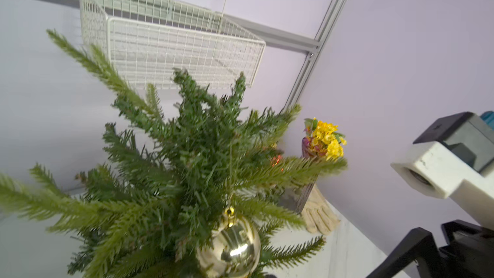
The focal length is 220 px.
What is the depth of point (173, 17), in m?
0.427
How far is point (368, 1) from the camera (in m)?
0.642
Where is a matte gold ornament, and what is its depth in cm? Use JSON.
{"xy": [228, 261], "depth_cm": 17.5}
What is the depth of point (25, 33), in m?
0.326
